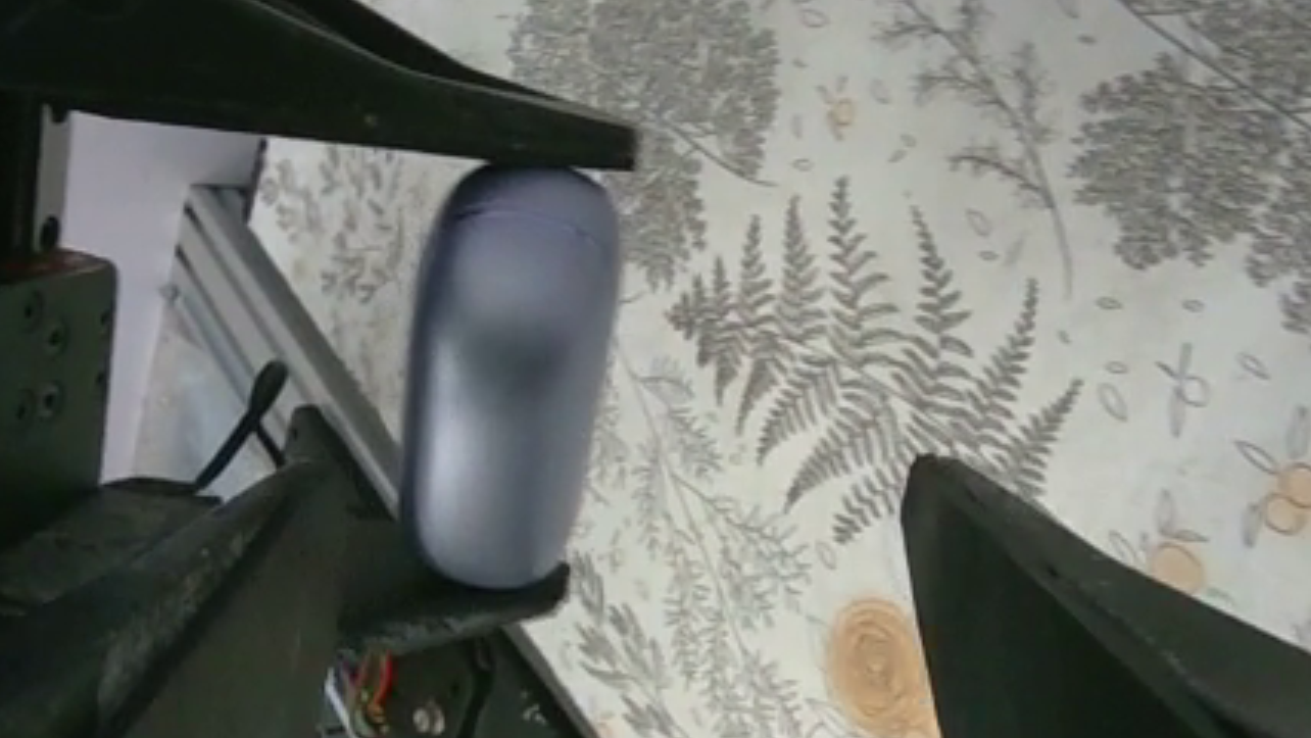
Work out how far the lavender-grey oval case is from the camera's viewpoint. In cm, please. Return JSON. -> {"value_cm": 16.6}
Give me a length estimate for the lavender-grey oval case. In cm, please. Return JSON. -> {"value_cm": 5.7}
Give me the width of the lavender-grey oval case, please. In cm, please. Return JSON. -> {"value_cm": 2.5}
